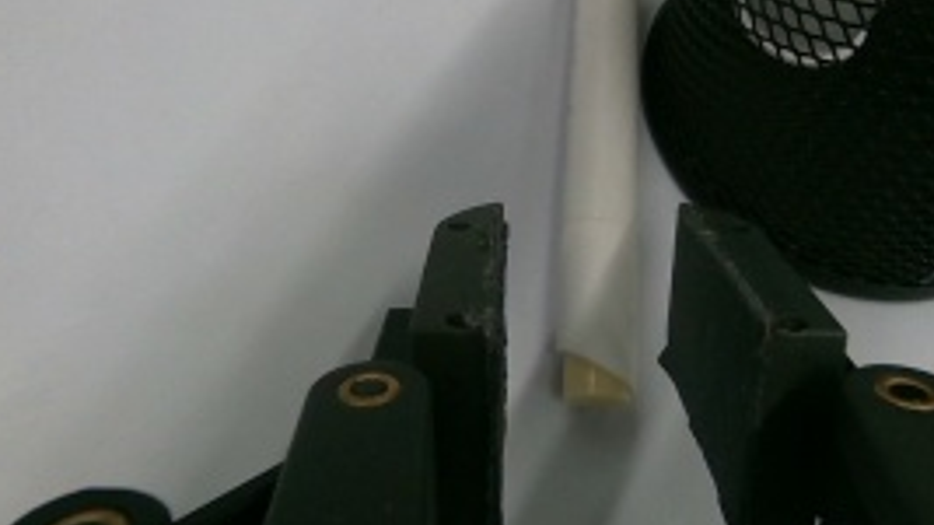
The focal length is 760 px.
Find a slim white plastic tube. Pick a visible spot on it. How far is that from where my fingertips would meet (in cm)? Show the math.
Where the fingertips would meet: pixel (589, 267), depth ≈ 11.4 cm
Slim white plastic tube: pixel (599, 348), depth ≈ 11.6 cm
Forward = object depth - fingertip depth = 11.6 - 11.4 = 0.2 cm
Right of the fingertips ≈ 0.2 cm
Down from the fingertips ≈ 1.3 cm
Distance = sqrt(forward^2 + right^2 + down^2) = sqrt(0.2^2 + 0.2^2 + 1.3^2) = 1.3 cm
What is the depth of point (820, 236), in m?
0.126
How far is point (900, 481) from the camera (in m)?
0.057
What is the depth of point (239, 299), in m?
0.128
